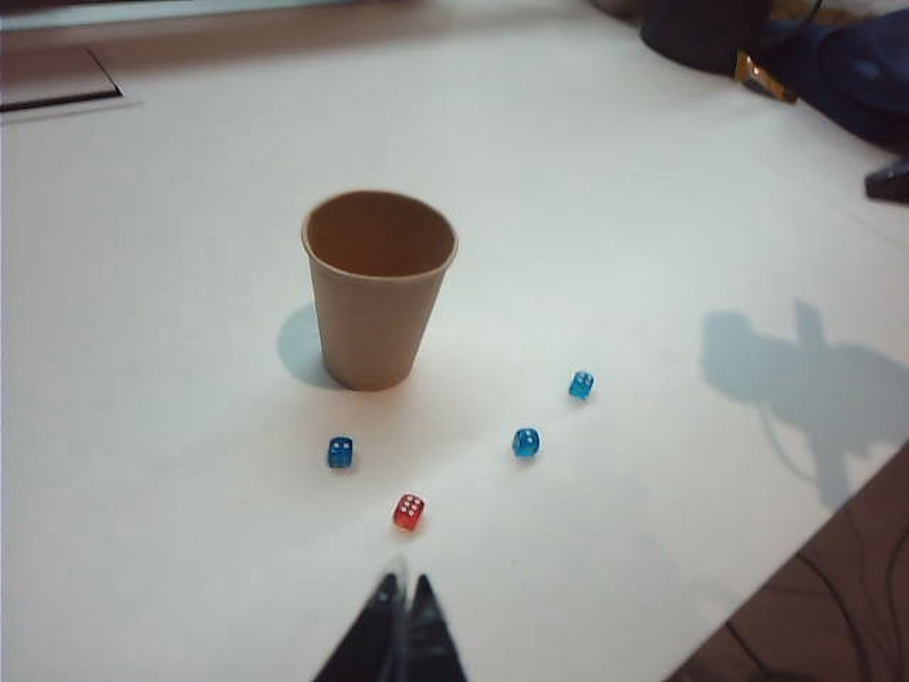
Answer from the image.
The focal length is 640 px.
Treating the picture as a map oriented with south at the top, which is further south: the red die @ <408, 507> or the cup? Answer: The cup.
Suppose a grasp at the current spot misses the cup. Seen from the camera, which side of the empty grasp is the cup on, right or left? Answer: Left.
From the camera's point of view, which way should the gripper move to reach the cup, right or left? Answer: Left.
